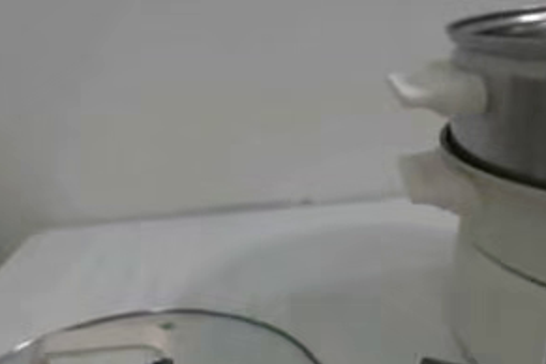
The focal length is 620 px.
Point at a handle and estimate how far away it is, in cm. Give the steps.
Location: (438, 89)
Edges: (393, 89), (485, 89)
Apparent size = 485 - 393 = 92 px
Actual size ~ 5.0 cm
Distance from the camera = focal length * actual size / apparent size = 620 * 5.0 / 92 = 33.7 cm
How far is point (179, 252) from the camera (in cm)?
65.0
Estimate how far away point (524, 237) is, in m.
0.333
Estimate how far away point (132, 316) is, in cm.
52.6
